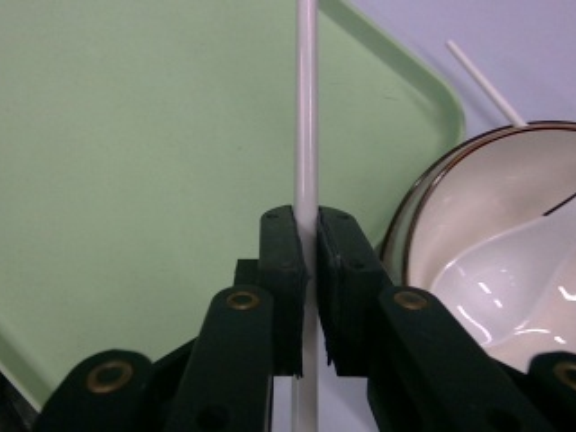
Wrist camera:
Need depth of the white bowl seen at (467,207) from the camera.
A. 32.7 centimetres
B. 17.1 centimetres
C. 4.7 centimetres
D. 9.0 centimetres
B. 17.1 centimetres
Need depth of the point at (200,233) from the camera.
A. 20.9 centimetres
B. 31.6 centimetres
A. 20.9 centimetres
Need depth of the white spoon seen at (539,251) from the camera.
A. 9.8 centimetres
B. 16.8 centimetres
B. 16.8 centimetres
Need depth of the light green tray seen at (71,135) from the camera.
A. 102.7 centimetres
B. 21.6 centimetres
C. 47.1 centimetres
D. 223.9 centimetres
B. 21.6 centimetres
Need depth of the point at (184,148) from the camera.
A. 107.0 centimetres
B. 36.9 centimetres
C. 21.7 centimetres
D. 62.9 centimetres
C. 21.7 centimetres
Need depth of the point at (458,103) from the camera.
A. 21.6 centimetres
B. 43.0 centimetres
A. 21.6 centimetres
